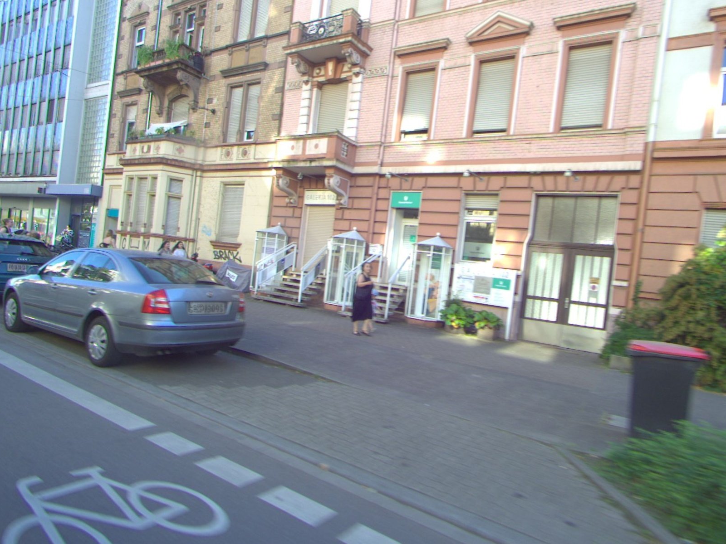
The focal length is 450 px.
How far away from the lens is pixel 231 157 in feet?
60.0

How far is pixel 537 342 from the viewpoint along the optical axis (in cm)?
1147

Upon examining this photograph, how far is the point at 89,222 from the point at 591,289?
2822 cm

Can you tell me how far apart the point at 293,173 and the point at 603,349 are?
35.8ft

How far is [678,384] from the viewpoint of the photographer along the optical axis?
167 inches

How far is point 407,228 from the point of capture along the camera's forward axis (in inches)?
575

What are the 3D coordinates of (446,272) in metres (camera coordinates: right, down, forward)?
(2.38, 0.03, 12.59)

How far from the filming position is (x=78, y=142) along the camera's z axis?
89.6 feet

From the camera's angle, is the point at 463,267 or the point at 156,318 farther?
the point at 463,267

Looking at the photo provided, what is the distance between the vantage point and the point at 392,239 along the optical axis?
14164mm

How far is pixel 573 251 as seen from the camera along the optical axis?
11.1 m

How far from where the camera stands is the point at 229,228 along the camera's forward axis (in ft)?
60.5

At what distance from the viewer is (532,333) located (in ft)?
37.9

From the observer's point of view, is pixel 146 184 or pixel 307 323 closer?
pixel 307 323

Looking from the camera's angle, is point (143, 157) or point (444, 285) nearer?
point (444, 285)

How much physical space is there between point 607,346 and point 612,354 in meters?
0.95

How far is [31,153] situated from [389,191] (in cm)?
2605

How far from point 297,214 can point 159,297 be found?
10.7 m

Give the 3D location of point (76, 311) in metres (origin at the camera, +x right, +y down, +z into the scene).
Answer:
(-3.73, 0.50, 6.11)

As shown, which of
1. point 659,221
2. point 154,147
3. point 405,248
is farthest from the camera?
point 154,147

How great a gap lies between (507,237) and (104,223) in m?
20.6

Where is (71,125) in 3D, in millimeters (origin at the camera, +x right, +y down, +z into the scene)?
(-16582, -8035, 26981)

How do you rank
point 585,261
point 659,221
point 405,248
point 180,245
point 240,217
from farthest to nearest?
point 240,217 → point 180,245 → point 405,248 → point 585,261 → point 659,221
